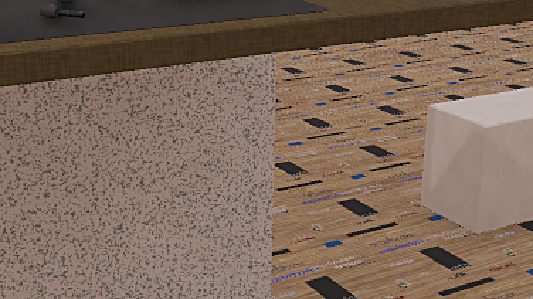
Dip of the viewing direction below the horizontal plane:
20°
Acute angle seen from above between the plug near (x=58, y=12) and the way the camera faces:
67°
